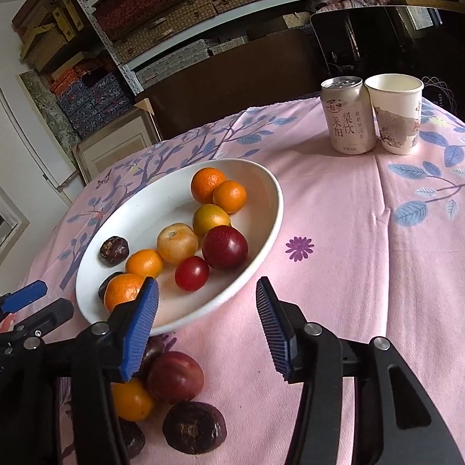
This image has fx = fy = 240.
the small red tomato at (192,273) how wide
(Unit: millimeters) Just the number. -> 32
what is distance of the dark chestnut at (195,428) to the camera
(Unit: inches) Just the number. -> 4.3
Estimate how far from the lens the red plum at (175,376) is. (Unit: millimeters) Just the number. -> 131
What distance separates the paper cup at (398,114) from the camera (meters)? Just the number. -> 0.180
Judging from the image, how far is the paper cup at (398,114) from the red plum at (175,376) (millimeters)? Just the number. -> 311
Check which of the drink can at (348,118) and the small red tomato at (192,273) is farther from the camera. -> drink can
